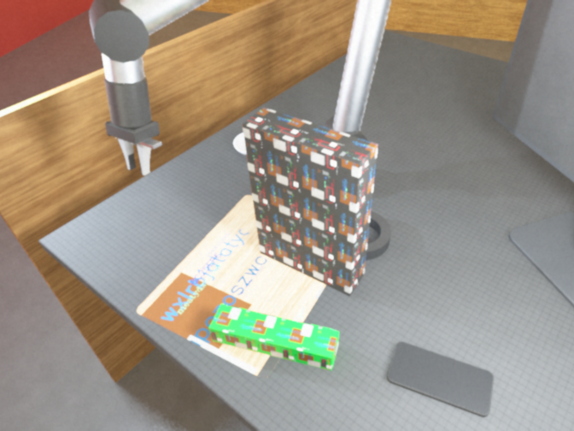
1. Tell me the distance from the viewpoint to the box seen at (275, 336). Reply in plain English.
67.2cm, roughly.
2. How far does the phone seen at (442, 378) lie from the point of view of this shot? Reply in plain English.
Its depth is about 64.1cm.
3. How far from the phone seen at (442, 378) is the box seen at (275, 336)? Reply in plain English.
Around 25.2cm.
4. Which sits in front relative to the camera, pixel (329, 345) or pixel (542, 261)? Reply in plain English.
Should be pixel (329, 345).
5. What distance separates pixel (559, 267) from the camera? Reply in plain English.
I'd estimate 77.2cm.
